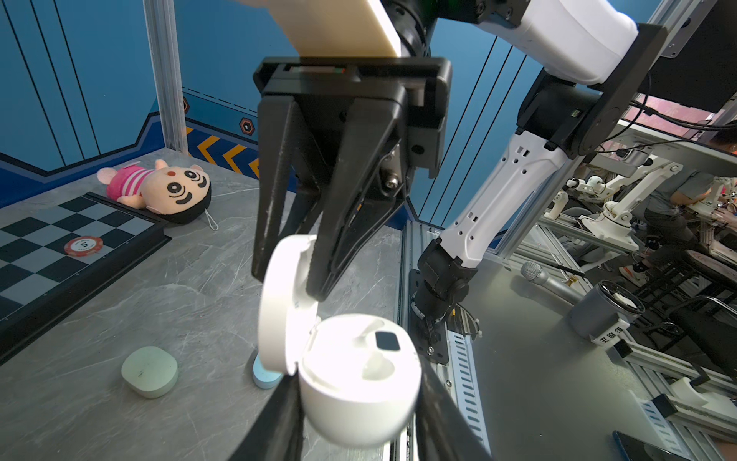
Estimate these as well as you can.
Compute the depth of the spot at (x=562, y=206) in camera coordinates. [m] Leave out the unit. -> 1.040
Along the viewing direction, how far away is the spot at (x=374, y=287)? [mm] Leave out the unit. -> 531
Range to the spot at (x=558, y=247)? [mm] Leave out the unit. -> 907
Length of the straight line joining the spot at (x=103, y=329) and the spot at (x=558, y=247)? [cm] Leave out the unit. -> 118.4
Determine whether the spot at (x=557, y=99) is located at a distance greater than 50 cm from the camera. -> No.
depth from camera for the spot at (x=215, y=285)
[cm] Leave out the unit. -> 43.6
